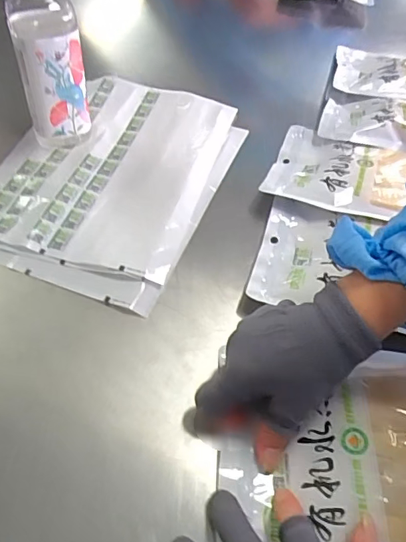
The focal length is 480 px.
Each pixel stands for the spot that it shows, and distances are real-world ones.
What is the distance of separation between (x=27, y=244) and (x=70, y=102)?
163 mm

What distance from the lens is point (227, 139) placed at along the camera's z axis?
56.1 centimetres

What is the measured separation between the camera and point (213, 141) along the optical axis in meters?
0.56

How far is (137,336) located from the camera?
0.40 meters

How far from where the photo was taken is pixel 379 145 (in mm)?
551

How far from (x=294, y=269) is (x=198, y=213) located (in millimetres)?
115

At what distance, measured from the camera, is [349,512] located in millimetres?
305

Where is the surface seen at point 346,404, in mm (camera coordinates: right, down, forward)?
(102, 95, 341)

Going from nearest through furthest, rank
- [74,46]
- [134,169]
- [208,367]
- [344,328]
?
[344,328] → [208,367] → [74,46] → [134,169]

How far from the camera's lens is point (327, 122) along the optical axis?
22.36 inches

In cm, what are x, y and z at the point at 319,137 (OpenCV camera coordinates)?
(13.6, -15.5, 55.2)

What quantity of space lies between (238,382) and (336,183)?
26.2 cm

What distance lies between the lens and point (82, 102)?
504 millimetres

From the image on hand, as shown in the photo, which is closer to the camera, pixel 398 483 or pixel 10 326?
pixel 398 483

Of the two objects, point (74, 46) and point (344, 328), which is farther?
point (74, 46)

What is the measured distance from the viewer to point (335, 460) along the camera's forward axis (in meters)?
0.32

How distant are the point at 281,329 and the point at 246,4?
83.4 centimetres

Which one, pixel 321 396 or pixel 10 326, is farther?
pixel 10 326

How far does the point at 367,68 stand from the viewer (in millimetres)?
673

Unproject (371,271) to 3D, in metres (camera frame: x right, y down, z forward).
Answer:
(0.108, 0.000, 0.307)

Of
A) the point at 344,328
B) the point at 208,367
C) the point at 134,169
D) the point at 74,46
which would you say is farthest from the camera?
the point at 134,169

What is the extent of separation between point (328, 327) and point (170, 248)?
184 mm

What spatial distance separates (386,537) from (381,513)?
0.01 m
